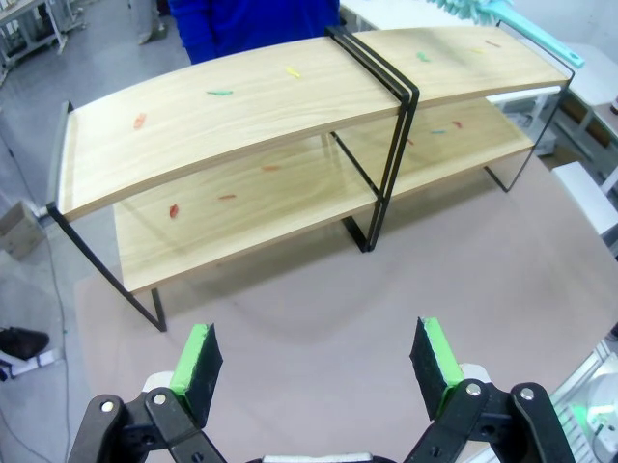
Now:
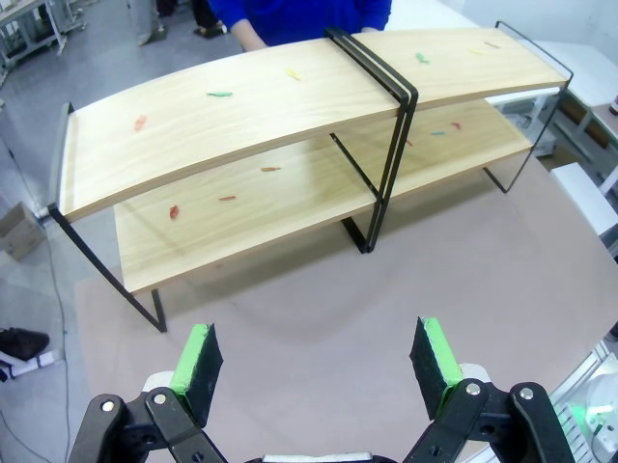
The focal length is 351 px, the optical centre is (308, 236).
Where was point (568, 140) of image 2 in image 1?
[569, 139]
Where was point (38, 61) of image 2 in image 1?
[38, 60]
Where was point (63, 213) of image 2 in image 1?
[62, 212]
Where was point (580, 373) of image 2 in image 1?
[581, 373]
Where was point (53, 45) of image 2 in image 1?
[53, 44]
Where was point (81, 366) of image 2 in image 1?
[81, 365]
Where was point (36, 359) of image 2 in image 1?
[36, 358]
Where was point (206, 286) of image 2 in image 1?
[206, 286]
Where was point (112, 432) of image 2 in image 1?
on the gripper
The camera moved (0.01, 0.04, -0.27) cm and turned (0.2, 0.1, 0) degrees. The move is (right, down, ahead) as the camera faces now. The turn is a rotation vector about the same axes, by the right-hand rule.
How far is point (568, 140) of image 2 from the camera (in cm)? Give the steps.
Match in image 1: (569, 139)
Lens distortion: too large to triangulate
Estimated depth: about 202.9 cm
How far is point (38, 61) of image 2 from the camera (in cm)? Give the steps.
Match in image 1: (38, 60)
Lens distortion: too large to triangulate
Estimated depth: about 258.9 cm
